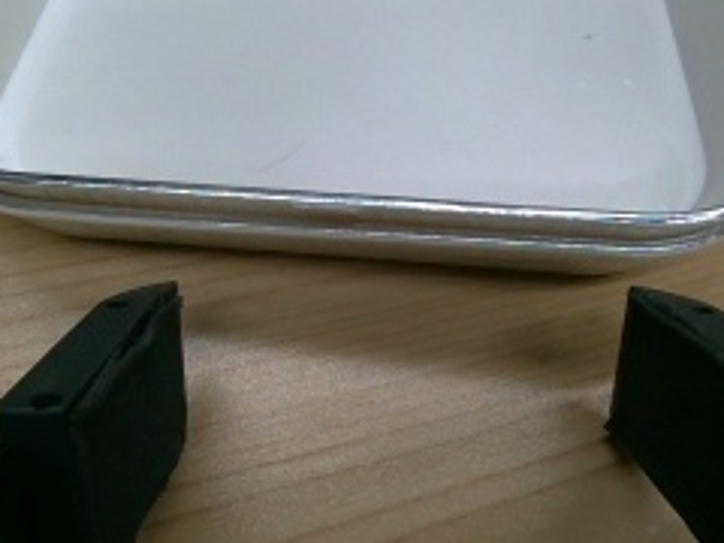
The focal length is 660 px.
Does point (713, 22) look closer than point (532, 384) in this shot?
No

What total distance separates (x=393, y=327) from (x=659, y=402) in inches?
1.81

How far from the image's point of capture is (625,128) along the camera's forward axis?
0.432ft

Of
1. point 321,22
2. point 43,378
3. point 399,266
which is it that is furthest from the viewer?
point 321,22

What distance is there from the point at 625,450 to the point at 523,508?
20mm

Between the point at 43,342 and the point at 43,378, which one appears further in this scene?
the point at 43,342

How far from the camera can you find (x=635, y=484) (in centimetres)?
10.2

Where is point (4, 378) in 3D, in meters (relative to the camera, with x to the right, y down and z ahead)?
(-0.060, 0.018, 0.106)

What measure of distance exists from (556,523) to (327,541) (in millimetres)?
35

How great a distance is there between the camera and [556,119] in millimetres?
132

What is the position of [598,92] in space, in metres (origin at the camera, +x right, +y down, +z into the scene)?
(0.048, -0.037, 0.137)

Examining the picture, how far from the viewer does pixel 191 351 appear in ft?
0.36

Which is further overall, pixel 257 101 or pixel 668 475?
pixel 257 101

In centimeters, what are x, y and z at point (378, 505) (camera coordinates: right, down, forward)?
(0.2, 3.6, 9.9)

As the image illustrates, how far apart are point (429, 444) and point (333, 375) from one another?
0.02m

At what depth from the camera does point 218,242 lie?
0.354 feet

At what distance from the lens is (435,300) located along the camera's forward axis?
11.7cm

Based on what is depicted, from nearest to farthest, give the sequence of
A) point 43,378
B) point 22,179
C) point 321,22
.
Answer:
point 43,378
point 22,179
point 321,22

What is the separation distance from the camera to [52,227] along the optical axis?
0.11 m

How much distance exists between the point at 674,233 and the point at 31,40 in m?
0.13

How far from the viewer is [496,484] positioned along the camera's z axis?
101mm

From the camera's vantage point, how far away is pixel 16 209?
101 mm

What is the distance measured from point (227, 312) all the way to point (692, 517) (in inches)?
2.98
